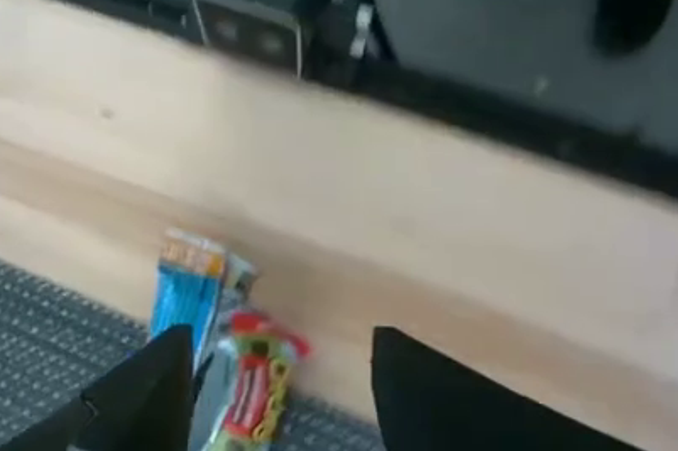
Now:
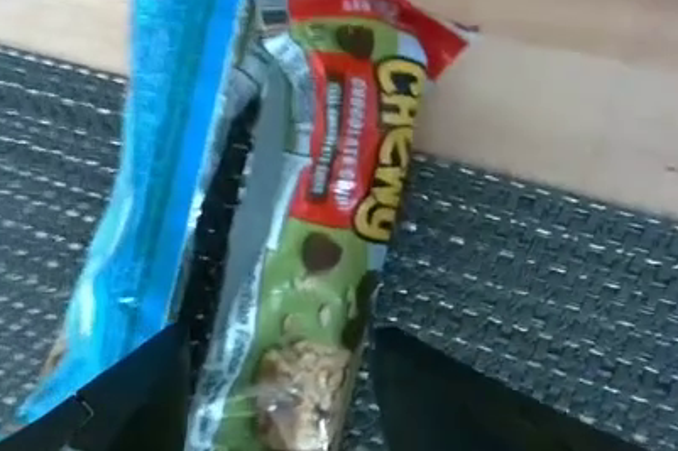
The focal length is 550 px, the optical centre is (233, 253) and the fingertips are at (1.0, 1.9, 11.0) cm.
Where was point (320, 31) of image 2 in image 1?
[244, 342]
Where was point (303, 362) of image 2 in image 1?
out of view
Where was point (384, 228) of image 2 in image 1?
[266, 439]
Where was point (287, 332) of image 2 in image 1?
out of view
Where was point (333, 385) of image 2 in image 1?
out of view
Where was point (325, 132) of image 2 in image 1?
[242, 392]
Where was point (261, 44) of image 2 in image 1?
[216, 340]
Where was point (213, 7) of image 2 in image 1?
[196, 317]
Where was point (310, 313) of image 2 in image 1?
out of view
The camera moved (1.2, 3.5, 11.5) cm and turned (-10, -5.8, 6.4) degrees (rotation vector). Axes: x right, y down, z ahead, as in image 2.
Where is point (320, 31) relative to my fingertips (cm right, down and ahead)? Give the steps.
In image 1: (244, 342)
Lens distortion: small
Corrected for the turn = (244, 342) rotated by (10, 5.8, -6.4) degrees = (304, 241)
Shift in y = 241 − 31 = 210 px
Pixels from centre = 241 − 253 = -12 px
Depth = (focal length × move down − pixels from centre × move ahead) / shift = (550 × 3.5 − (-12) × 11.5) / 210 = (1925 − (-138)) / 210 = 2063 / 210 = 9.8 cm
Right of the camera = (x − centre x) × depth / focal length = (320 − 233) × 9.8 / 550 = 1.6 cm
Down from the camera = (y − centre y) × depth / focal length = (31 − 253) × 9.8 / 550 = -4.0 cm
From the fingertips = (right, down, depth) − fingertips = (1.6, -4.0, 9.8) − (1.0, 1.9, 11.0) = (0.6, -5.9, -1.2) cm
Would closing now pinch that exact spot? no
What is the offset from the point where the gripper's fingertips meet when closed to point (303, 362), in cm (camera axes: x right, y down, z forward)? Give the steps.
In image 1: out of view, so can't triangulate
Depth ≈ 10.8 cm
Right of the camera = (x − centre x) × depth / focal length = (303 − 233) × 10.8 / 550 = 1.4 cm
Down from the camera = (y − centre y) × depth / focal length = (362 − 253) × 10.8 / 550 = 2.1 cm
From the fingertips = (right, down, depth) − fingertips = (1.4, 2.1, 10.8) − (1.0, 1.9, 11.0) = (0.4, 0.2, -0.2) cm
Would closing now pinch that exact spot? yes
